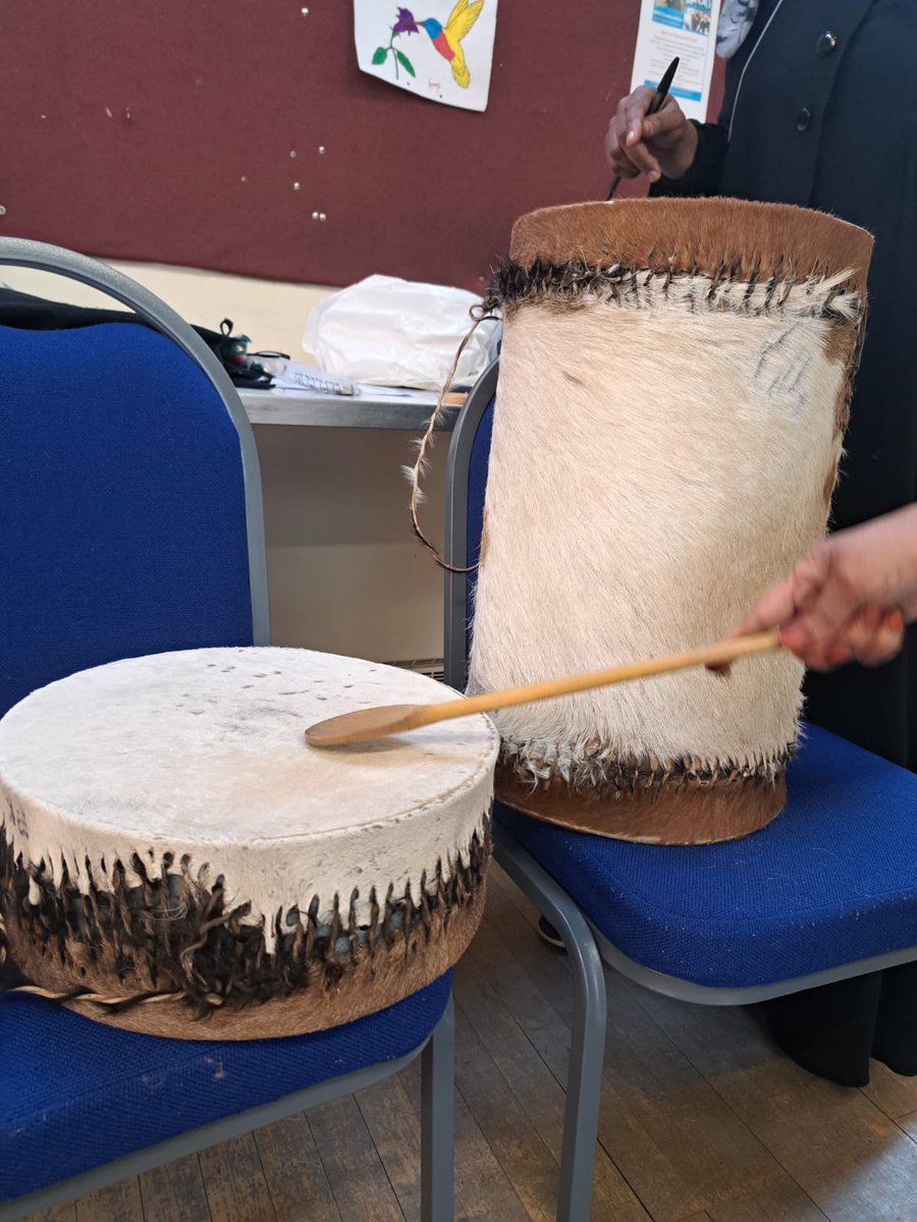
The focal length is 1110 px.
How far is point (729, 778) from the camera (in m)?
0.81
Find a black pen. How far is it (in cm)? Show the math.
Location: (652, 110)
Endpoints: (605, 202), (678, 56)
Size in the image = sqrt((678 - 605)**2 + (202 - 56)**2) = 163 px
Physical size ~ 14.9 cm
Depth = focal length * physical size / size in the image = 1110 * 14.9 / 163 = 101.5 cm
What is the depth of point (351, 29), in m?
1.39
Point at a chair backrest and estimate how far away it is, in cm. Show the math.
Location: (465, 519)
Endpoints: (450, 685), (494, 360)
Size in the image = sqrt((494 - 450)**2 + (685 - 360)**2) = 328 px
Physical size ~ 30.6 cm
Depth = focal length * physical size / size in the image = 1110 * 30.6 / 328 = 103.6 cm
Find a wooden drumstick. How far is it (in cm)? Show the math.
Location: (522, 695)
Endpoints: (306, 738), (778, 640)
Size in the image = sqrt((778 - 306)**2 + (738 - 640)**2) = 482 px
Physical size ~ 30.3 cm
Depth = focal length * physical size / size in the image = 1110 * 30.3 / 482 = 69.8 cm
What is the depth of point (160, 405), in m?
0.90
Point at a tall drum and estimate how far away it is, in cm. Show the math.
Location: (660, 497)
Endpoints: (616, 835), (695, 204)
Size in the image = sqrt((695 - 616)**2 + (835 - 204)**2) = 636 px
Physical size ~ 44.7 cm
Depth = focal length * physical size / size in the image = 1110 * 44.7 / 636 = 78.0 cm
